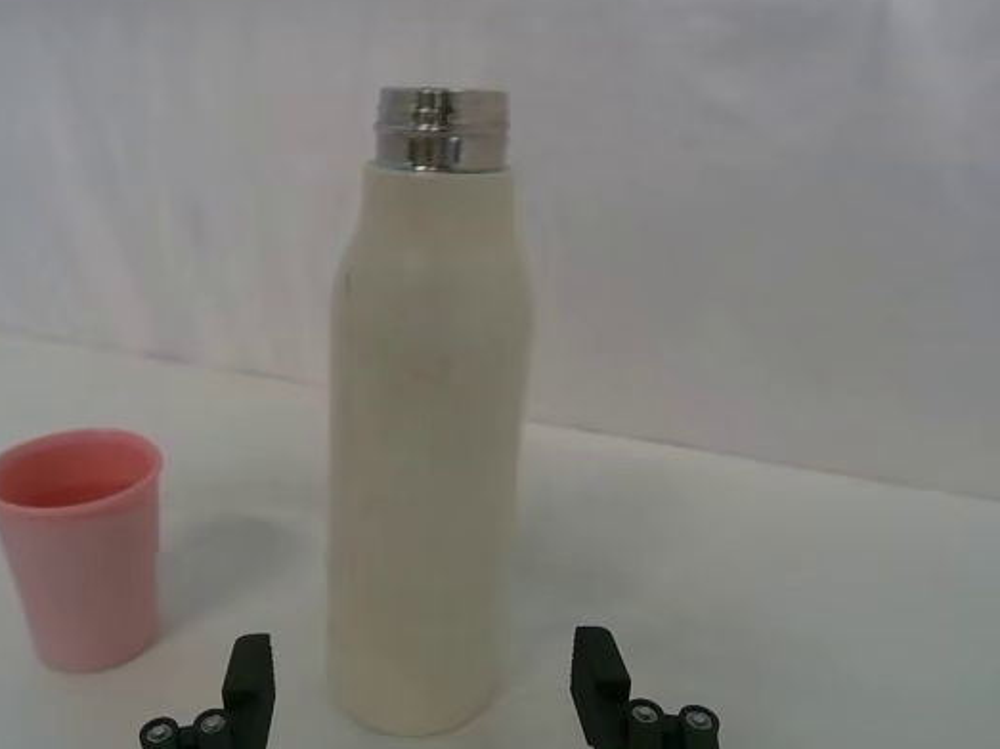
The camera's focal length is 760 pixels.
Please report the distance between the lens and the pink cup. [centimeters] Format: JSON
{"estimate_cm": 28.4}
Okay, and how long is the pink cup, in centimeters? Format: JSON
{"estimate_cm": 9.9}
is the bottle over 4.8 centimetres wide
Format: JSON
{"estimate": true}
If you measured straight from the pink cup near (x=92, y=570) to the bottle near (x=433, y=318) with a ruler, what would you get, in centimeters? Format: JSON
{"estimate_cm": 16.6}
